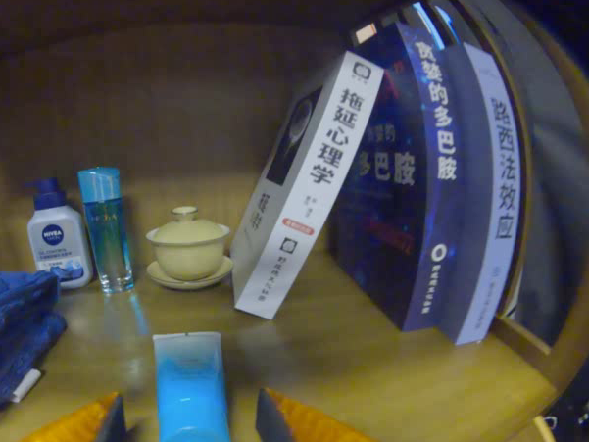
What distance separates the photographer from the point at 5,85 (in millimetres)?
253

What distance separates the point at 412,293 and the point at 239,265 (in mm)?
155

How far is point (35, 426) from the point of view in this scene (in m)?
0.091

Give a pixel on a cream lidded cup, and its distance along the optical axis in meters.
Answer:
(188, 244), 0.268 meters

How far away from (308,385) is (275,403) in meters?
0.057

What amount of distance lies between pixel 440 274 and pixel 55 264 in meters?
0.357

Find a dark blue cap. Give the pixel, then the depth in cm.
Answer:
[48,195], 25.2 cm

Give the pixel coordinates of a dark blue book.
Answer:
(398, 205)

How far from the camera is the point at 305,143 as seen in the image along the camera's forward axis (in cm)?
24.2

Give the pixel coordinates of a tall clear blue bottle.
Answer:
(106, 229)

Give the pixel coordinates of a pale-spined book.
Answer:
(491, 205)

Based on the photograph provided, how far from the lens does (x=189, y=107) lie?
348 mm

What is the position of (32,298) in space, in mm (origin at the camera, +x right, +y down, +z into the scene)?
(-178, 56, 161)

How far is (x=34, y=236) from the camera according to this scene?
246mm

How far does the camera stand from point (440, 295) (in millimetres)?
226

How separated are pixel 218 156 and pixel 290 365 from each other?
0.920 feet

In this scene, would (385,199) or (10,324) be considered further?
(385,199)

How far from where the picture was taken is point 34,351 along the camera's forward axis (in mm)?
141

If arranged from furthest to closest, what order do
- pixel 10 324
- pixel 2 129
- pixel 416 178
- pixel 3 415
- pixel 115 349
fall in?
pixel 2 129 > pixel 416 178 > pixel 115 349 > pixel 10 324 > pixel 3 415

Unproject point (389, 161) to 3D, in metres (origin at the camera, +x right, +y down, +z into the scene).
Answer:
(0.080, -0.057, 0.253)

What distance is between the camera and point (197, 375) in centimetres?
12.7

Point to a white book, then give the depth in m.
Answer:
(305, 195), 0.229 m

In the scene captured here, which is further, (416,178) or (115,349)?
(416,178)
